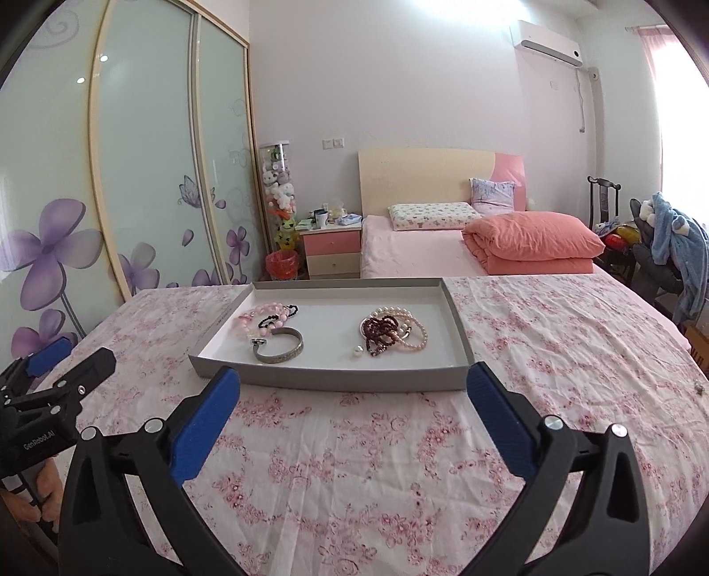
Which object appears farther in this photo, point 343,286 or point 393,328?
point 343,286

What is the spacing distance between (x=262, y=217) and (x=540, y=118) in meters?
2.83

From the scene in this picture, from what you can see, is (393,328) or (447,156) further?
(447,156)

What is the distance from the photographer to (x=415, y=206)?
203.3cm

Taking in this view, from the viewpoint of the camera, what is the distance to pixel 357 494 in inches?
6.65

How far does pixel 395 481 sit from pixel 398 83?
2.48m

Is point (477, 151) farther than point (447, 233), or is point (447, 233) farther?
point (477, 151)

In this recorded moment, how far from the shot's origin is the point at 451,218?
5.825 ft

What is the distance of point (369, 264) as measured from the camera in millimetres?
1389

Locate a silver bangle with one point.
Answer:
(278,348)

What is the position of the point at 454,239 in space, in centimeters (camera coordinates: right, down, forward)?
(63.9, -31.0, 164.4)

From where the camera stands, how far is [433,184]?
6.861ft

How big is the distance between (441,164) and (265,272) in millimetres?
1786

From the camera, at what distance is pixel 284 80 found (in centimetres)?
179.5

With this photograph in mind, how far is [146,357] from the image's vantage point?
32.8 centimetres

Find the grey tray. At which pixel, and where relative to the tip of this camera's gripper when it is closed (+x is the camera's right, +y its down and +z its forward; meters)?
[328, 377], offset (-0.027, 0.052, 0.131)

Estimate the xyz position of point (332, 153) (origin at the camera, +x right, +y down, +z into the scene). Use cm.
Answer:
(-17.9, -112.6, 209.3)

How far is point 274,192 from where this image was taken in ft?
6.72

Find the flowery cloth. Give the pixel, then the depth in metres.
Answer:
(553, 354), 0.274 metres

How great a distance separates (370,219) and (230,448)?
204.9 centimetres
